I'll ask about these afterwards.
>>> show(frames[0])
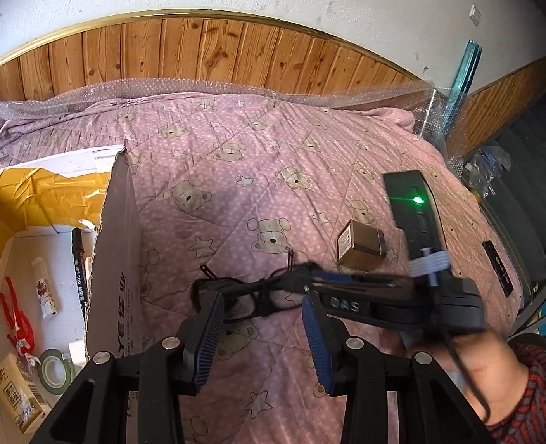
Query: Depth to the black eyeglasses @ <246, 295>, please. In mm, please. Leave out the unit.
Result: 244
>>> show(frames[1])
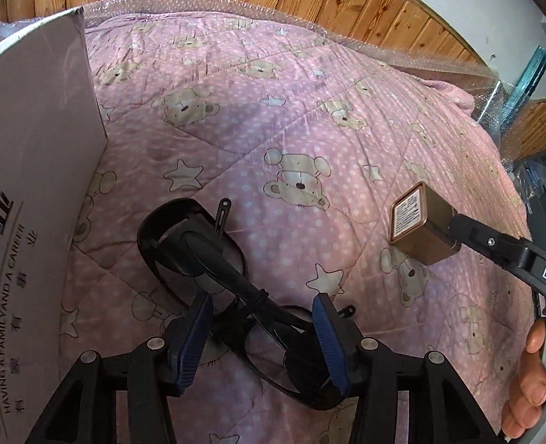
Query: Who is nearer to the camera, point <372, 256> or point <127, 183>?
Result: point <127, 183>
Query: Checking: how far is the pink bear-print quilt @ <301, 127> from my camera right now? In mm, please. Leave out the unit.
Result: 219
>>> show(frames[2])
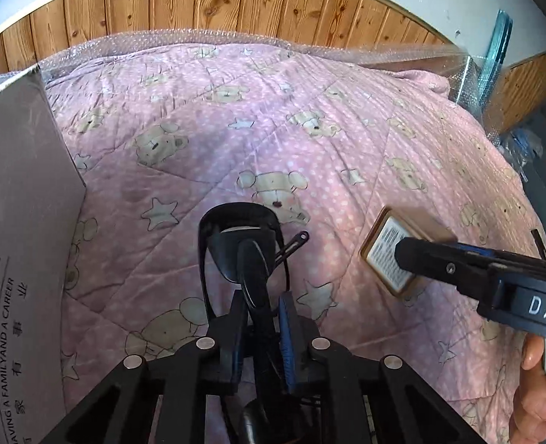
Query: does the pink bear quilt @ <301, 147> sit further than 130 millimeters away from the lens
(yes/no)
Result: Yes
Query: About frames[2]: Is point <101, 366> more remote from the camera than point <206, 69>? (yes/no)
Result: No
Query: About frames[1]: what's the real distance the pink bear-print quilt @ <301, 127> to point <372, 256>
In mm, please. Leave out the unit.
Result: 136
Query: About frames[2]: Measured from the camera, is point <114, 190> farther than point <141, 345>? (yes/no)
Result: Yes
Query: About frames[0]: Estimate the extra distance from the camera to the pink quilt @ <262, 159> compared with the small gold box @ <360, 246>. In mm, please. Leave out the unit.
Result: 124
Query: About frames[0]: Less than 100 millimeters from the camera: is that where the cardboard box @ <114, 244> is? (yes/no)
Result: No
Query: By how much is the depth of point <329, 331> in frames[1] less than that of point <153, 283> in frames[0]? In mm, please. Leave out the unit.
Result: 140
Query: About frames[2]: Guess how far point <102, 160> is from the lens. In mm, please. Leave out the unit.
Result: 180
